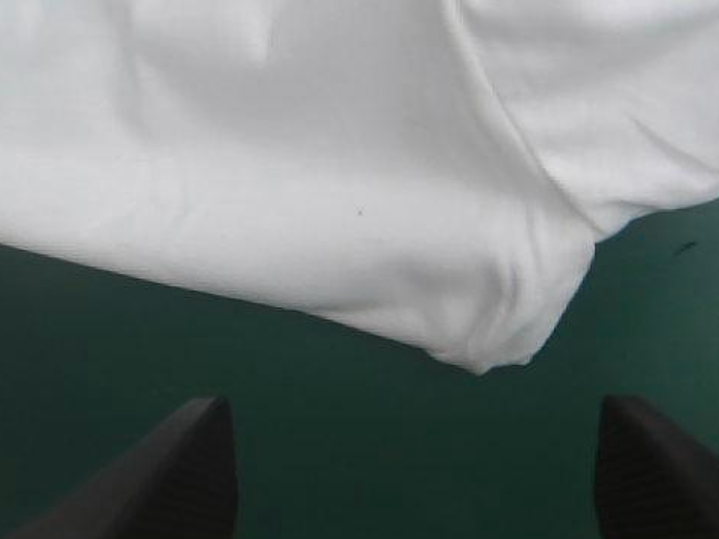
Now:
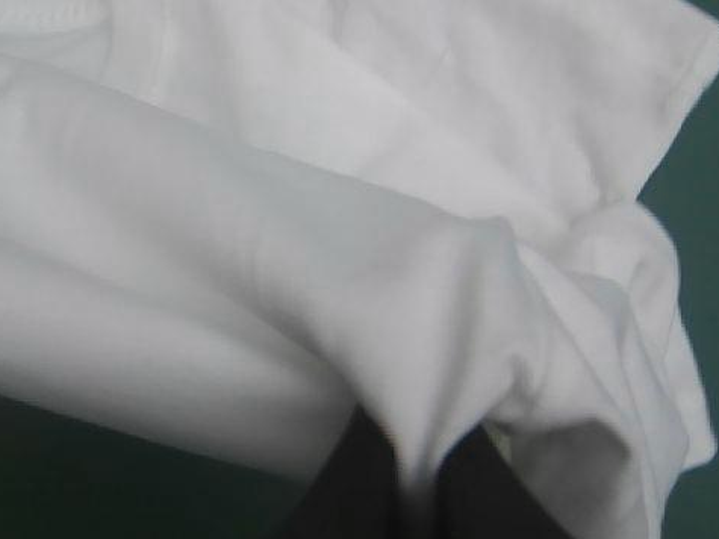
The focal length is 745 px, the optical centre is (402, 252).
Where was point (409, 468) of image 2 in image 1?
moved
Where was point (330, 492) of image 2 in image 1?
on the gripper
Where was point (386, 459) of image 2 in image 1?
on the gripper
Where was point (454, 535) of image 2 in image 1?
on the gripper
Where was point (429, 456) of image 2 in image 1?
moved
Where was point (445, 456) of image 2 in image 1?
on the gripper
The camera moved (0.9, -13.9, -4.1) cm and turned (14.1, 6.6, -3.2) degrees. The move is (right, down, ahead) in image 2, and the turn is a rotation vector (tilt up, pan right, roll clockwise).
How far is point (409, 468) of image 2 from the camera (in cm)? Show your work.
In image 1: it moved, so can't triangulate
Depth ≈ 10.1 cm
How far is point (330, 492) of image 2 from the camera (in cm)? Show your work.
In image 1: it moves with the camera, so can't triangulate
Depth ≈ 8.8 cm
